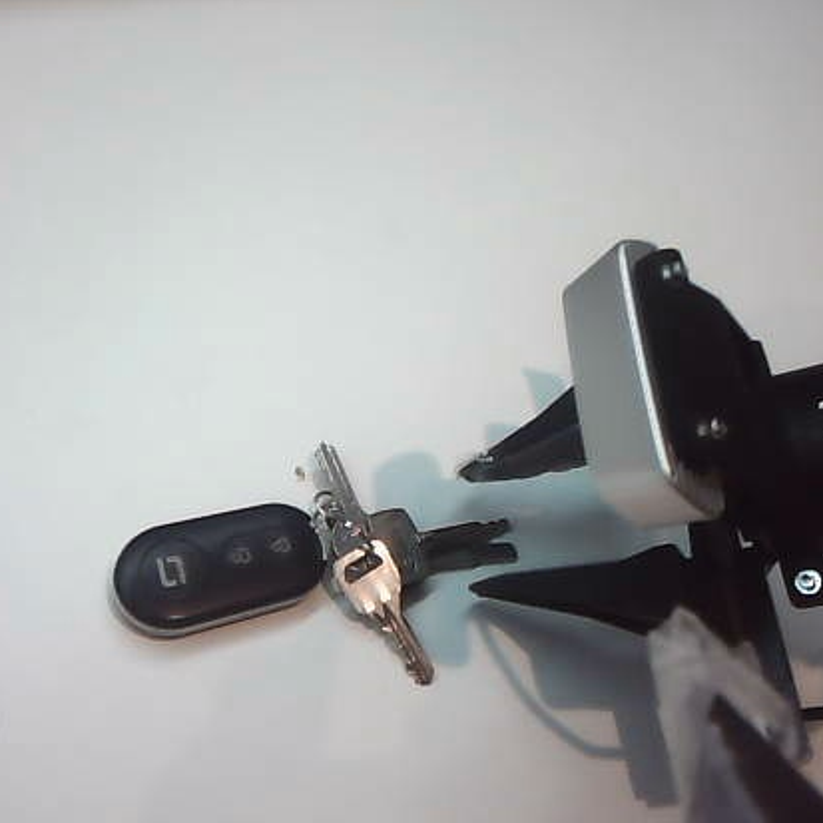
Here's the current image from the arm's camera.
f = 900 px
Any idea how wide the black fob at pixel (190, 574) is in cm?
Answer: About 3.4 cm.
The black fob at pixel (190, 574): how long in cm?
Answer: Estimated 6.6 cm.
